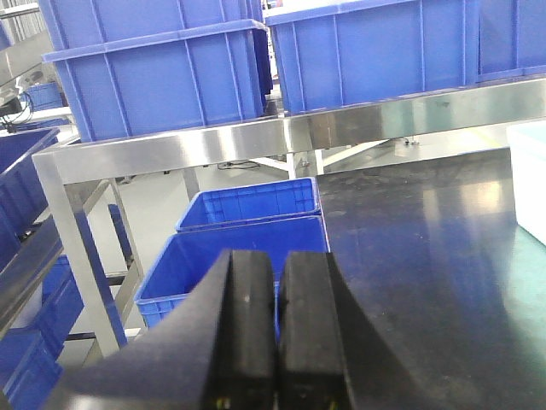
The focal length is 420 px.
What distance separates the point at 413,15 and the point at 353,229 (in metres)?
0.380

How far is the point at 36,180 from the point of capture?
1162 millimetres

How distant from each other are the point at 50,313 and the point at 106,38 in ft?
2.920

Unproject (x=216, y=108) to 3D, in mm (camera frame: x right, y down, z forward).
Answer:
(-81, -130, 710)

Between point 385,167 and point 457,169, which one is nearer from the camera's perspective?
point 457,169

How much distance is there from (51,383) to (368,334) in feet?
4.221

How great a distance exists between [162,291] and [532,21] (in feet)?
3.015

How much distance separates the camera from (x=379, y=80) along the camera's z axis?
700 mm

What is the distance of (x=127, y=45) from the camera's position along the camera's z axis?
0.668 meters

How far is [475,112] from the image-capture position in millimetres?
642

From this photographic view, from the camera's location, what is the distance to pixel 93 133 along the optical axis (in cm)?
73.5

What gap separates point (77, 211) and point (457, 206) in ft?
1.993

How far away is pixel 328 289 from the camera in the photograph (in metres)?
0.096

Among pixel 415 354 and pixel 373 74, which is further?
pixel 373 74

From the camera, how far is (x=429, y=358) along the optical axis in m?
0.297

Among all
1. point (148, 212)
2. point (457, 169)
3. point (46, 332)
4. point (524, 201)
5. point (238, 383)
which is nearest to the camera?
point (238, 383)

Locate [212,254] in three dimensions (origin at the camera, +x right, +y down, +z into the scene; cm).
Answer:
(-14.6, 19.2, 117.5)

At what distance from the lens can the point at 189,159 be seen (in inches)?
27.20

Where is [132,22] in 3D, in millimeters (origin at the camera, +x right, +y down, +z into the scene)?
(-208, -258, 671)

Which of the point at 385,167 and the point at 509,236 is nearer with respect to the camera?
the point at 509,236

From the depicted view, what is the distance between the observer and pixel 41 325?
3.850 ft

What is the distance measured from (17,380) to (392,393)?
4.067ft

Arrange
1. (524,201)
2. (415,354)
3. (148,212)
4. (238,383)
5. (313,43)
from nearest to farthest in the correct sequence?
(238,383), (415,354), (524,201), (313,43), (148,212)
